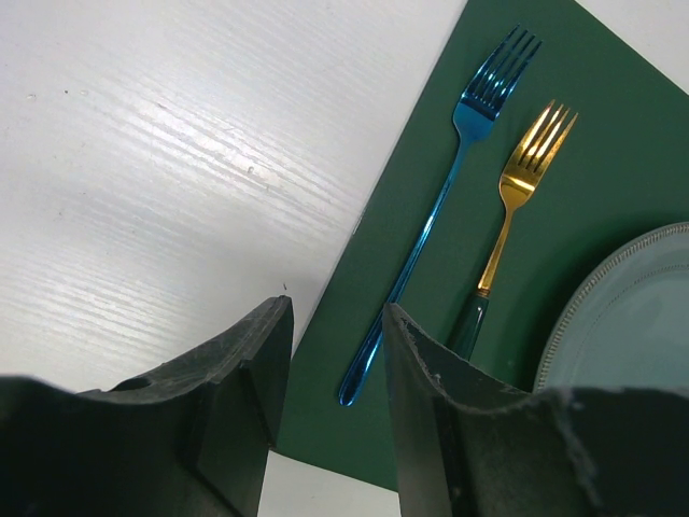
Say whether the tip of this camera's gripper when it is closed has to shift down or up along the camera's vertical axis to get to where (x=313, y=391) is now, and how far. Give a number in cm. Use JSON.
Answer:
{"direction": "down", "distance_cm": 5.3}

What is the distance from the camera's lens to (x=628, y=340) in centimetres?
26.5

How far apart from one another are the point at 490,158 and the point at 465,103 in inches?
1.32

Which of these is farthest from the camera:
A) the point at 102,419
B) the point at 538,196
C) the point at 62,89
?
the point at 538,196

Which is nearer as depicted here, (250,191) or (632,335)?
(250,191)

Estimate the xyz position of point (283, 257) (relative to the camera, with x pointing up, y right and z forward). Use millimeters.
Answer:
(2, -33, 214)

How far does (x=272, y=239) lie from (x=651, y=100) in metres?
0.247

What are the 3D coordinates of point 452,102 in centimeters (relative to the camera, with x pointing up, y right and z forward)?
(8.6, 5.6, 22.5)

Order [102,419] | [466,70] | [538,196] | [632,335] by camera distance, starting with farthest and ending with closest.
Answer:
[632,335] → [538,196] → [466,70] → [102,419]

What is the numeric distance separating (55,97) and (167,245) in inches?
3.07

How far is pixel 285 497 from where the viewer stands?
0.230 metres

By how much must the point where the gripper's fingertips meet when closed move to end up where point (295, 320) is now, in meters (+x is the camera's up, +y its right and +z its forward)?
(-0.014, -0.023, 0.069)

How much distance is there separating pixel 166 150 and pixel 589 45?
0.241 m

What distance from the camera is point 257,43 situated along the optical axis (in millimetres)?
199

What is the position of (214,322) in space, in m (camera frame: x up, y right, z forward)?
(-0.030, -0.067, 0.209)

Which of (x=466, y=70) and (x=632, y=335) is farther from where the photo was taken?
(x=632, y=335)

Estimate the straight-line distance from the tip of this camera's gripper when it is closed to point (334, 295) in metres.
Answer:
0.073

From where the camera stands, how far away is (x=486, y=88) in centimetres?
22.3

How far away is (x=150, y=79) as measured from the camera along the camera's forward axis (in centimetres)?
18.9

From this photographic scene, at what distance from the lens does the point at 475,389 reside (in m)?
0.074

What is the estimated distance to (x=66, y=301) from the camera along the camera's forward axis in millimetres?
191

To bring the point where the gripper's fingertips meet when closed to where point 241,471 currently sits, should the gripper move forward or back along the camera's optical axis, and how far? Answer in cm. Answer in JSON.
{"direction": "back", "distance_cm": 6.6}

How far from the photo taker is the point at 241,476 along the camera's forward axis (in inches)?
3.31

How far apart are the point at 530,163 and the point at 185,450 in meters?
0.231

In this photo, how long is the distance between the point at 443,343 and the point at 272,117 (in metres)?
0.152

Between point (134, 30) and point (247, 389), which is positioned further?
point (134, 30)

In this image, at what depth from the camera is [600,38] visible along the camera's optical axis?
9.59 inches
